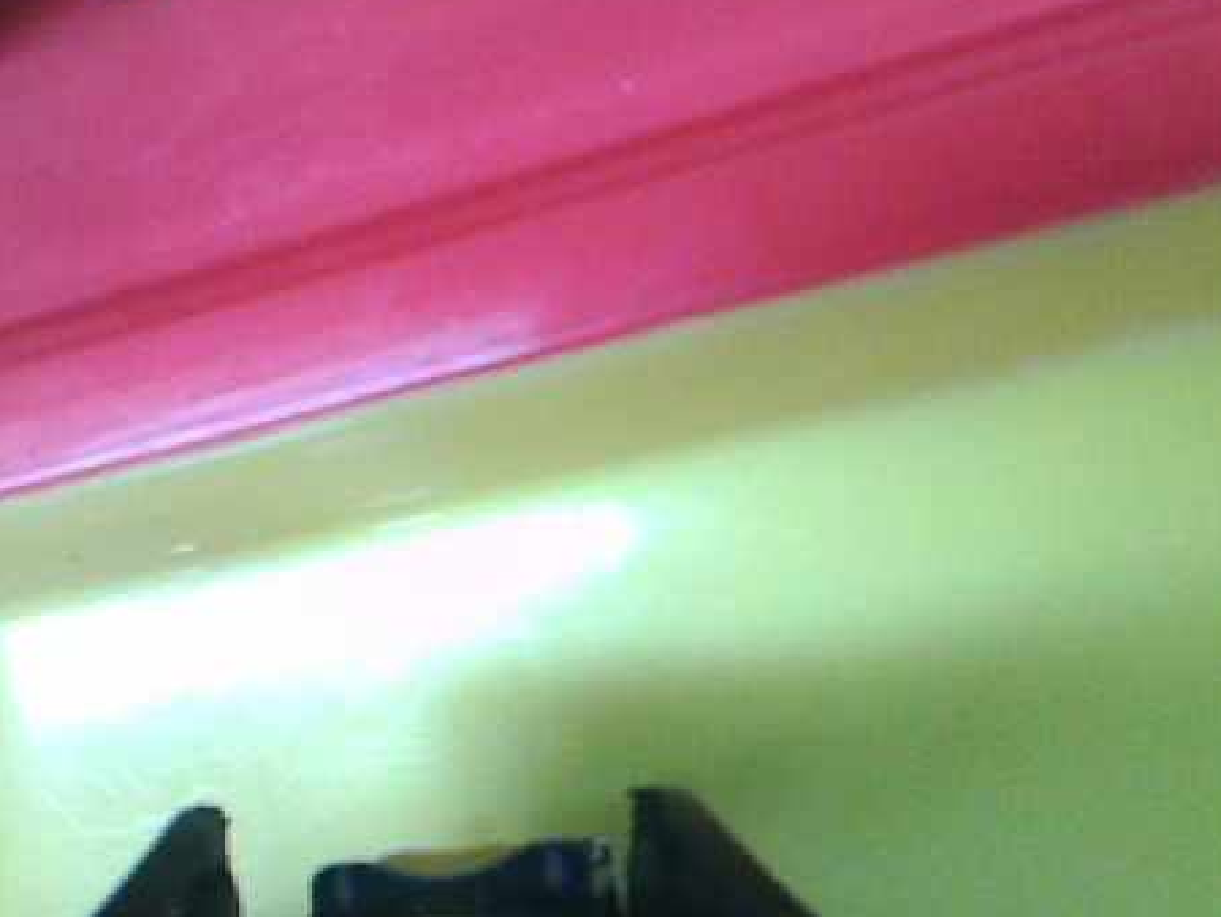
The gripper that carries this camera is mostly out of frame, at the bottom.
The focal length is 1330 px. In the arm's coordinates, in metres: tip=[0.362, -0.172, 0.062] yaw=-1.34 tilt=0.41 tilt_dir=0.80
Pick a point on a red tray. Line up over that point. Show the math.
Red tray: at (351, 164)
Where the gripper would land: (456, 908)
Gap right in the image ≈ -0.022 m
Gap up in the image ≈ 0.077 m
Image right, in the arm's axes = (cos(yaw), sin(yaw)) = (cos(-1.34), sin(-1.34)) = (0.229, -0.973)
Image up, in the arm's axes = (-sin(yaw), cos(yaw)) = (0.973, 0.229)
Move = gap right × image right + gap up × image up = -0.022 × (0.229, -0.973) + 0.077 × (0.973, 0.229) = (0.070, 0.039) m
Target = tip + move = (0.362, -0.172) + (0.070, 0.039) = (0.432, -0.133) m
Distance to move = √(0.070² + 0.039²) = 0.080 m
Lined up already (within 0.02 m)? 0.080 ≥ 0.02, so no
